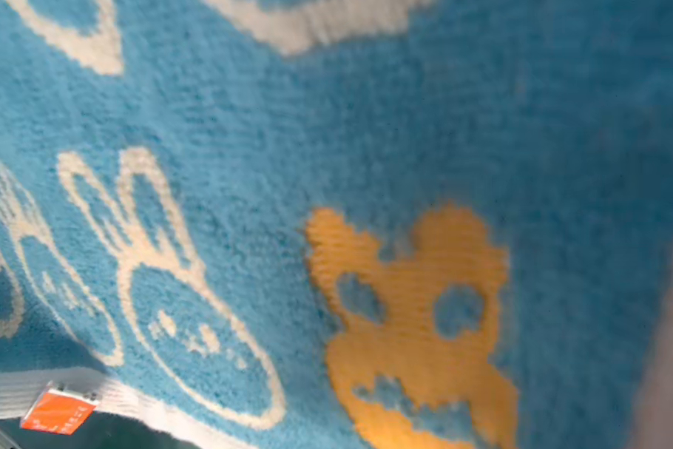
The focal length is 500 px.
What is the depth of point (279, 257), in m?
0.075
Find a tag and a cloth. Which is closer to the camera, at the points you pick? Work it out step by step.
Tag: at (61, 409), depth ≈ 15.2 cm
Cloth: at (327, 129), depth ≈ 5.9 cm
Compare the depths: 5.9 < 15.2
Closer to the camera: cloth
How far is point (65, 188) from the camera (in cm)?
10.0
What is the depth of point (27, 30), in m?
0.080
